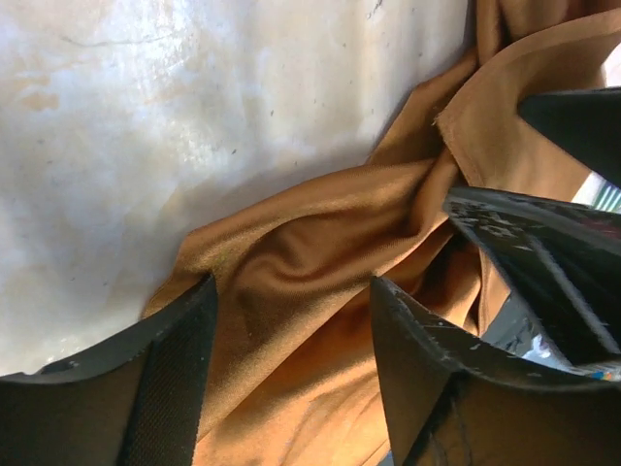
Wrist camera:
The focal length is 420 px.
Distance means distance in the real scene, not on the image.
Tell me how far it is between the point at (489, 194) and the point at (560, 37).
8.1 cm
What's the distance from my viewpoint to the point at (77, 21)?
9.3 cm
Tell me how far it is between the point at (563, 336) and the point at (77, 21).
18.1 cm
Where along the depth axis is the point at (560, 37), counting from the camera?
17.9 cm
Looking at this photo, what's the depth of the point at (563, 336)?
15.6 cm
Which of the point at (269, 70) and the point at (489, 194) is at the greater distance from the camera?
the point at (489, 194)
